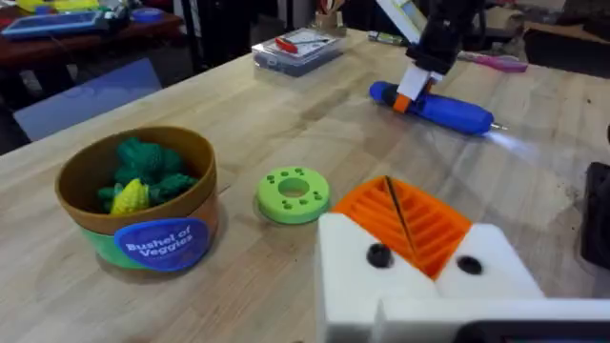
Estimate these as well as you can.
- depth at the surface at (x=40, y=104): 1255 millimeters.
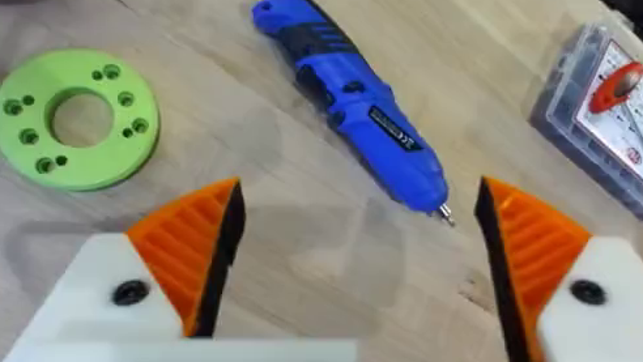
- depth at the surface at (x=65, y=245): 315 millimeters.
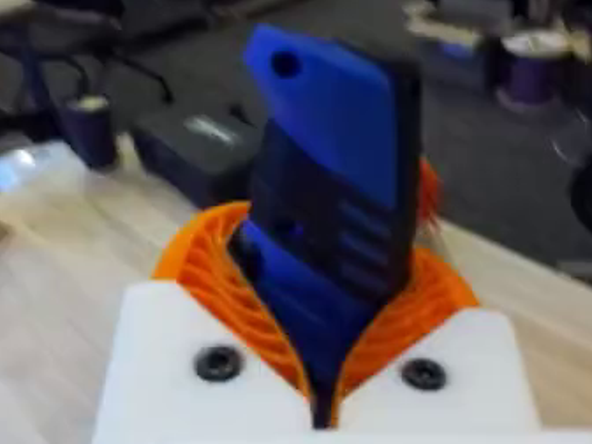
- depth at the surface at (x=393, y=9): 3935 millimeters.
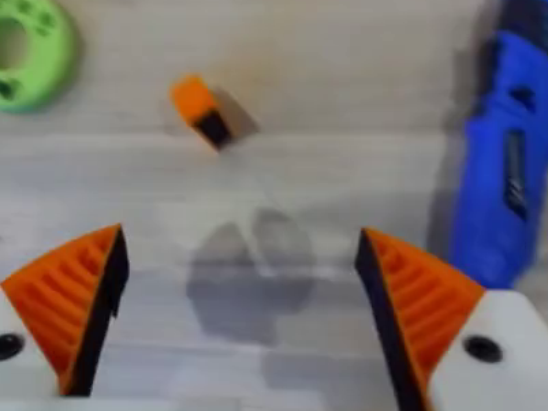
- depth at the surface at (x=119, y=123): 348 millimeters.
